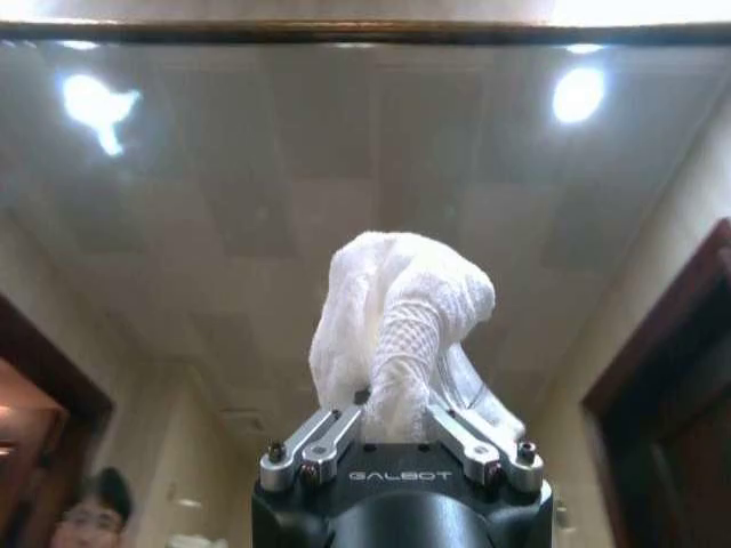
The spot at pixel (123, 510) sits 1.22 meters from the camera.
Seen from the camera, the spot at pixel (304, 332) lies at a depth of 1.57 meters.
